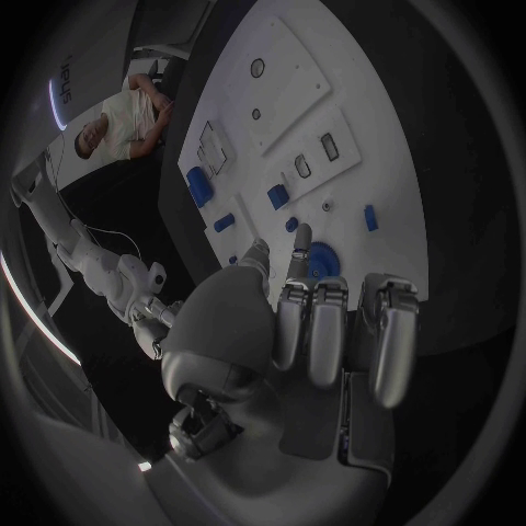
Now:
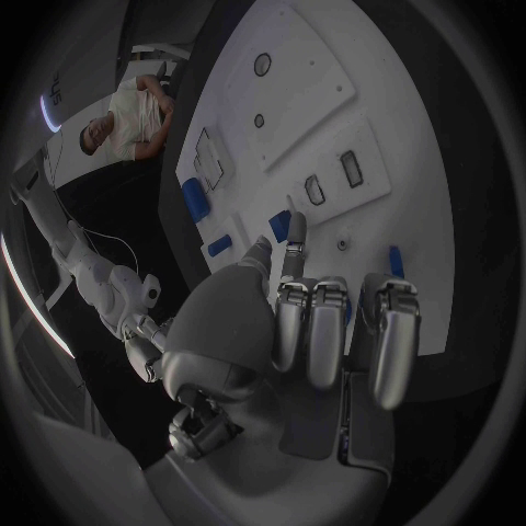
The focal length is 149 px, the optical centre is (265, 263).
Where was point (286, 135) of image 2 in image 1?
[278, 124]
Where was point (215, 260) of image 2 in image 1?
[219, 237]
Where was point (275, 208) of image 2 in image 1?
[272, 183]
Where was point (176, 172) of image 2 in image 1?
[179, 164]
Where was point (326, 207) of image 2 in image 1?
[312, 178]
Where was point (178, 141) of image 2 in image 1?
[179, 135]
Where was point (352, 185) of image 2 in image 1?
[331, 159]
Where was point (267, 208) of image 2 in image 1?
[265, 185]
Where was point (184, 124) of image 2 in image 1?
[186, 119]
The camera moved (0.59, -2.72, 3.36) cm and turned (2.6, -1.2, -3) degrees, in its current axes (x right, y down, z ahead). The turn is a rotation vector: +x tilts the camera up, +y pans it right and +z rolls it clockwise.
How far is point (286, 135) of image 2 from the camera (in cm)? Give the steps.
Same point in image 1: (278, 124)
Lens distortion: too large to triangulate
Depth by eye ~ 12.0 cm
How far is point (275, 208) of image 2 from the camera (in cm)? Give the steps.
Same point in image 1: (272, 183)
Lens distortion: too large to triangulate
Depth by eye ~ 16.6 cm
